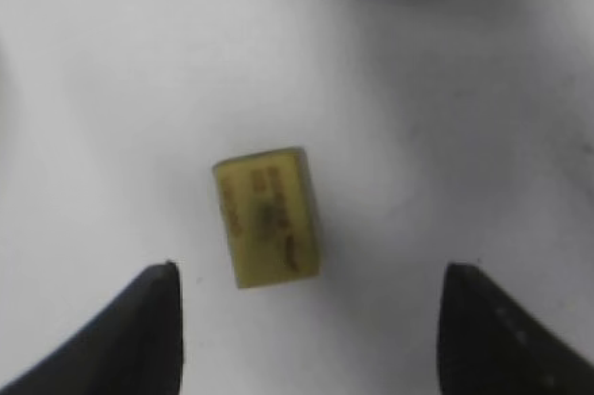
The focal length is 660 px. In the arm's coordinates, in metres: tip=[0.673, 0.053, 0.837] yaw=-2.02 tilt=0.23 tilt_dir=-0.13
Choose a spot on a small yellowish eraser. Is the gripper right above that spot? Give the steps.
Small yellowish eraser: pixel (264, 188)
Going straight down, the gripper lands at: (319, 244)
Offset right in the picture ≈ -0.015 m
Offset up in the picture ≈ 0.015 m
Picture right, in the arm's axes = (cos(yaw), sin(yaw)) = (cos(-2.02), sin(-2.02)) = (-0.434, -0.901)
Picture up, in the arm's axes = (-sin(yaw), cos(yaw)) = (0.901, -0.434)
Move = offset right × picture right + offset up × picture up = -0.015 × (-0.434, -0.901) + 0.015 × (0.901, -0.434) = (0.020, 0.007) m
Target = tip + move = (0.673, 0.053) + (0.020, 0.007) = (0.693, 0.060) m
Distance to move = √(0.020² + 0.007²) = 0.021 m
Lined up (within 0.02 m)? 0.021 ≥ 0.02, so no
